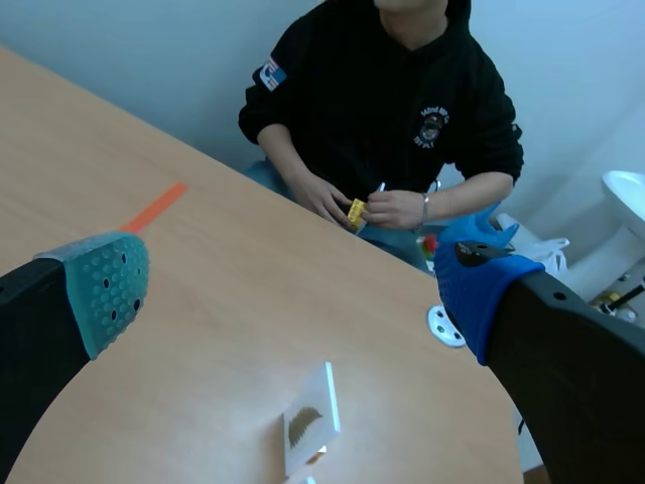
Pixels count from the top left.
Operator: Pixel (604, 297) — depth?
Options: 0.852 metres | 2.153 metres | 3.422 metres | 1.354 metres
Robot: 2.153 metres
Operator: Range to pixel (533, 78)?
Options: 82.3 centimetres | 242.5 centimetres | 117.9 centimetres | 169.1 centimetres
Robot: 169.1 centimetres
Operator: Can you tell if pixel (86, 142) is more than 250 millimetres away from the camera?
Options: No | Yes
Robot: Yes
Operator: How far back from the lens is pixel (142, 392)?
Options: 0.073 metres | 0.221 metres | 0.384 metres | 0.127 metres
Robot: 0.384 metres
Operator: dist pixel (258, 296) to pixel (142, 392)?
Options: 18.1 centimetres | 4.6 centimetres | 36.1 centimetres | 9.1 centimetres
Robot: 18.1 centimetres
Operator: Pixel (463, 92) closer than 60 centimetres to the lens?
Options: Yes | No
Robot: No
